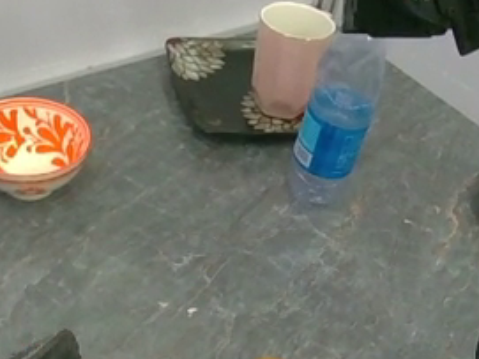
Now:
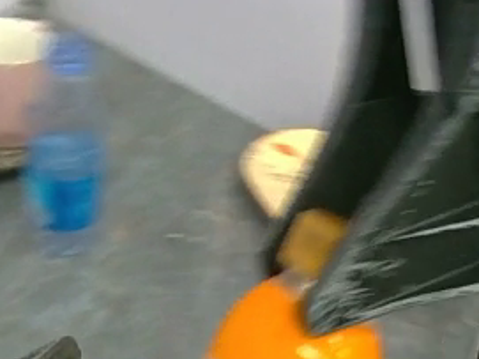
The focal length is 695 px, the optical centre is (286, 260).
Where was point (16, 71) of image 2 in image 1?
[306, 47]
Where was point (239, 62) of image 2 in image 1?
out of view
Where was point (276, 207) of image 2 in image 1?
out of view
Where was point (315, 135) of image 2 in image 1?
out of view
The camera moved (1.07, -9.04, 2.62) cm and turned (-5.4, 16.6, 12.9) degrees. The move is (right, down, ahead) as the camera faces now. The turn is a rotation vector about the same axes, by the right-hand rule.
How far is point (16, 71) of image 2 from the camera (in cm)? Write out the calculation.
Match in image 1: (306, 47)
Lens distortion: small
With the camera's turn undone = (306, 47) rotated by (5.4, -16.6, -12.9) degrees = (38, -14)
Shift in y = -14 - 71 = -85 px
Pixels from centre = -14 - 260 = -274 px
Depth = (focal length * move down - pixels from centre * move ahead) / shift = (695 * (-9.04) - (-274) * 2.62) / (-85) = (-6282.8 - (-717.88)) / (-85) = -5564.92 / (-85) = 65.5 cm
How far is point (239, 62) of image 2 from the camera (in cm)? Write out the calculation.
Match in image 1: out of view, so can't triangulate
Depth: about 89.7 cm
